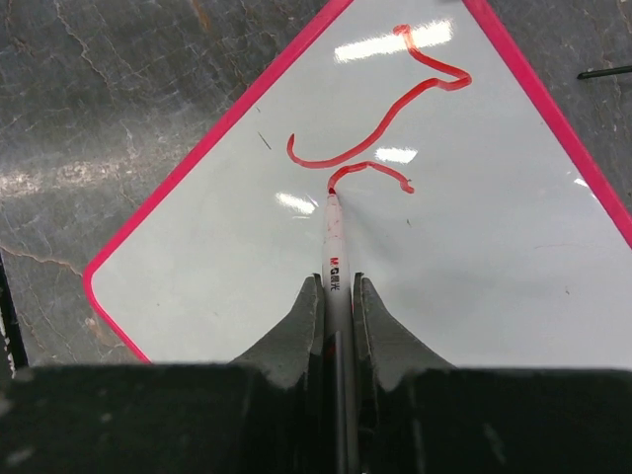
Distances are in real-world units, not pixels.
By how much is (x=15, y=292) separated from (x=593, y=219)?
343mm

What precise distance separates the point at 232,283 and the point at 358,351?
15.8 centimetres

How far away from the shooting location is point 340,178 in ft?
0.609

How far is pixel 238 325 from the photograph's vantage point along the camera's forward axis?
244 mm

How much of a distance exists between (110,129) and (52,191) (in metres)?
0.057

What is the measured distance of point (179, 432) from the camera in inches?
1.29

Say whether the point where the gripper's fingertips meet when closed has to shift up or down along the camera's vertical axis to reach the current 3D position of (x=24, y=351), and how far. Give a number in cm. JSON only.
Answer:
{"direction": "down", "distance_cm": 6.0}

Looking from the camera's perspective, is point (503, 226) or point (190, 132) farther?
point (190, 132)

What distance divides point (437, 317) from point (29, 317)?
10.75 inches

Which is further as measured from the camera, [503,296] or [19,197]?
[19,197]

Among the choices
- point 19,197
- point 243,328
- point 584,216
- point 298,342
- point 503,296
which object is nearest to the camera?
point 298,342

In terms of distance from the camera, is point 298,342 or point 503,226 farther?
point 503,226

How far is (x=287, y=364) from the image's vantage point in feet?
0.248

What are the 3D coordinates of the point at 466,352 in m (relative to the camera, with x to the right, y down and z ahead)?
(0.071, 0.054, 0.195)

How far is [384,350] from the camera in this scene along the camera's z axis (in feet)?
0.270

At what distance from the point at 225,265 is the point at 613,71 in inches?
14.68

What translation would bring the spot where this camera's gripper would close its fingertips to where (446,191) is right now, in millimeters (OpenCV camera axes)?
(44, -36, 21)

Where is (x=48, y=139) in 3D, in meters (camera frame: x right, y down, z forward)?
(-0.182, -0.067, 0.305)

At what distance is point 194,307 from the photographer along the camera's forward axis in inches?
9.89

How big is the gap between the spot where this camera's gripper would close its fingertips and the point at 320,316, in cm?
4.7

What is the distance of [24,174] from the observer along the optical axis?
11.91 inches

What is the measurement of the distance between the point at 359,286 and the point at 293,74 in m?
0.097

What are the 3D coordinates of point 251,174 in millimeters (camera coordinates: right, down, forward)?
(-30, -29, 202)

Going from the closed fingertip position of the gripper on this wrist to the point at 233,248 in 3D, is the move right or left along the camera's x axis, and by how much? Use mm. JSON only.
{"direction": "left", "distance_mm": 52}

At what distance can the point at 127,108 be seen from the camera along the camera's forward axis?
12.31 inches

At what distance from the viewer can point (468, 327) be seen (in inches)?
7.47

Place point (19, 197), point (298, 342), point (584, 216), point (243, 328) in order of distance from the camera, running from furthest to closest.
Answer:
point (19, 197)
point (243, 328)
point (584, 216)
point (298, 342)
